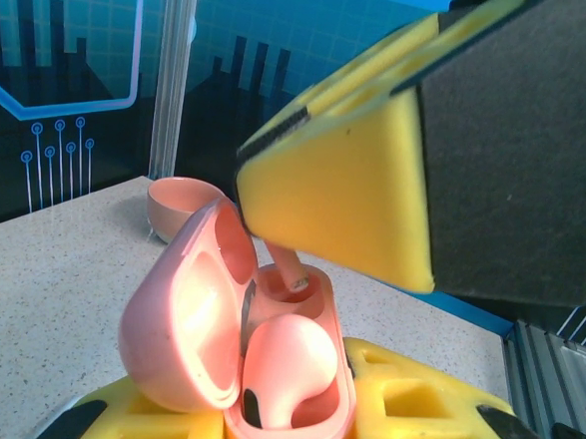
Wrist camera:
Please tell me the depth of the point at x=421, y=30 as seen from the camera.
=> 9.6cm
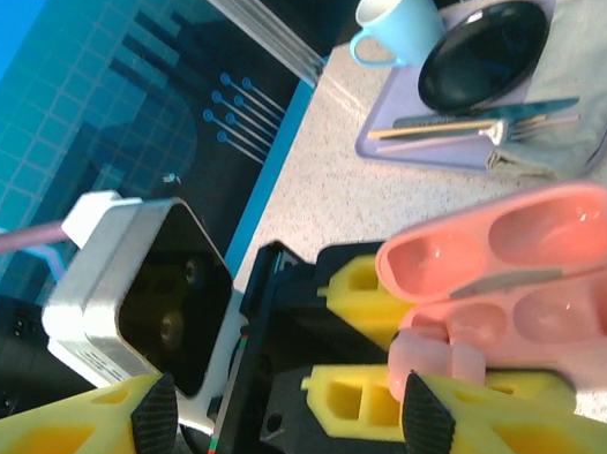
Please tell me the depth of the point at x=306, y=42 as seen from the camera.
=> 83.7cm
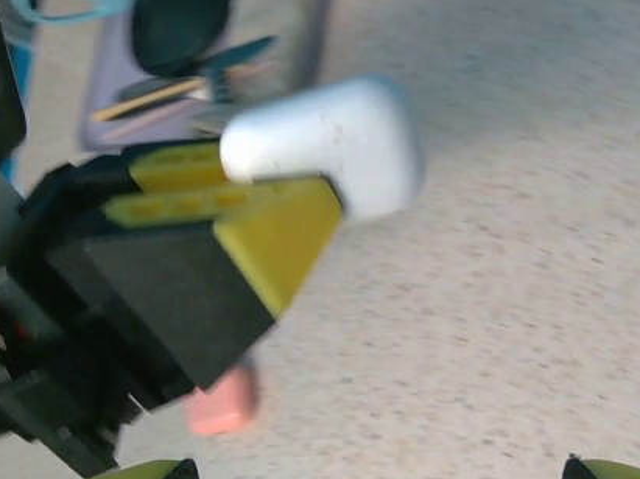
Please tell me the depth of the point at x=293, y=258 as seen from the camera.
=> 17.3cm
